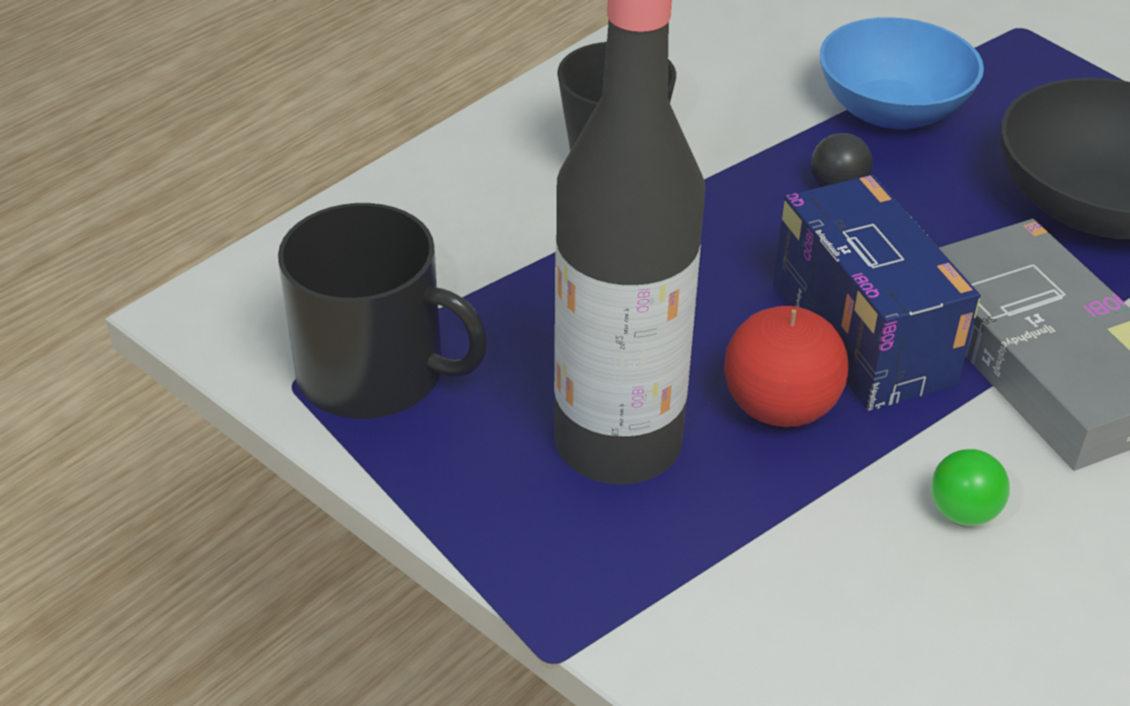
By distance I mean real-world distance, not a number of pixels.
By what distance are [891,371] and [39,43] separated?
2011 mm

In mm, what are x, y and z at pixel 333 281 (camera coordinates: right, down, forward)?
(-143, -44, 954)

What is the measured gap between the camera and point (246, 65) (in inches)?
98.40

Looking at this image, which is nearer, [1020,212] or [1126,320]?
[1126,320]

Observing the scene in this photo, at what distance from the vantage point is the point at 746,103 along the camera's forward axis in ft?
3.85

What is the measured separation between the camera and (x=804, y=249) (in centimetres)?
95.6

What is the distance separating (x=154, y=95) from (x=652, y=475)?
1762 mm

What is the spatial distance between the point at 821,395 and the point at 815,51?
0.44m

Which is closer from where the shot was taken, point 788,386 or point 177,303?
point 788,386

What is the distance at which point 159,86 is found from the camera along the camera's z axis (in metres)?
2.45

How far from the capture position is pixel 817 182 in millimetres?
1078

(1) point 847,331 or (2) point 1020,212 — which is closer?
(1) point 847,331

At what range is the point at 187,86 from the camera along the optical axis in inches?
96.64

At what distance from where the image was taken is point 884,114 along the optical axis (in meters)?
1.11

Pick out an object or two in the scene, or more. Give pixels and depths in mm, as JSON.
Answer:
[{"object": "box", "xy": [1050, 340], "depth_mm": 927}, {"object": "ball", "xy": [840, 160], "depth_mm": 1058}]

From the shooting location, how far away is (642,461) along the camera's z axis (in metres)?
0.88

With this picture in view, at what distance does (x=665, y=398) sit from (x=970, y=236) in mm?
321

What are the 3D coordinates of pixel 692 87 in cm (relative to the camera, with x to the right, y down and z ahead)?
(9.8, -20.4, 118.8)
